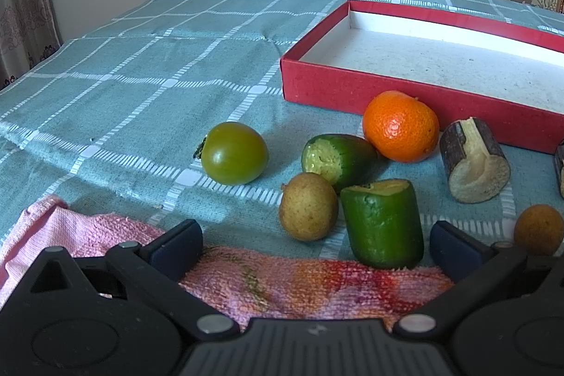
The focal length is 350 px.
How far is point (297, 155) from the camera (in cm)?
20.5
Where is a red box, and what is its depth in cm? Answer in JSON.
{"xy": [504, 72], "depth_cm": 29.3}
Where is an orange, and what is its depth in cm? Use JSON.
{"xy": [399, 124], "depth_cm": 17.5}
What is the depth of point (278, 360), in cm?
5.1
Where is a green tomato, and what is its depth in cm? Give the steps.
Location: (234, 155)
Edge pixels: (206, 135), (260, 174)
Apparent size = sqrt((260 - 206)^2 + (174 - 135)^2) = 67 px
Physical size ≈ 3.5 cm
Depth = focal length * physical size / apparent size = 350 * 3.5 / 67 = 18.3 cm
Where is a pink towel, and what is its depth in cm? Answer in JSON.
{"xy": [245, 283], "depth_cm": 11.7}
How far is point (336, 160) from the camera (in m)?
0.163
